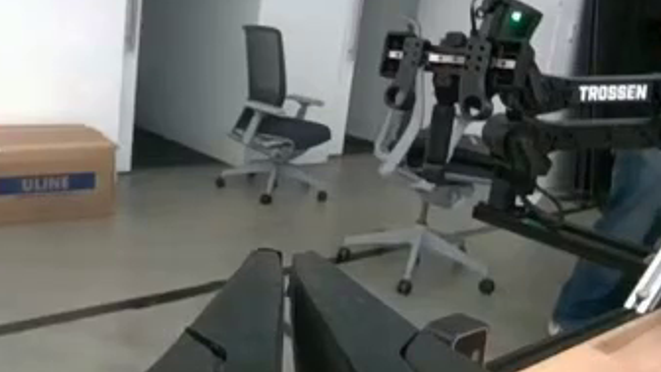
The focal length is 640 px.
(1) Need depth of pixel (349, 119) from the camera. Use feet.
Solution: 16.6 ft.
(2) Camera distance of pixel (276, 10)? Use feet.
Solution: 13.7 ft.
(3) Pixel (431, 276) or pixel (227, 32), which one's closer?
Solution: Pixel (431, 276).
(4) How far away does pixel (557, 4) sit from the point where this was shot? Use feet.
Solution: 15.0 ft.
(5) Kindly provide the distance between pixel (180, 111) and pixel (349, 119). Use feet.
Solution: 4.4 ft.
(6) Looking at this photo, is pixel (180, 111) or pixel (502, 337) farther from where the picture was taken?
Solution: Pixel (180, 111).
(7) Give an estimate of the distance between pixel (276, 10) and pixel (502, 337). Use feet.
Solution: 8.4 ft.
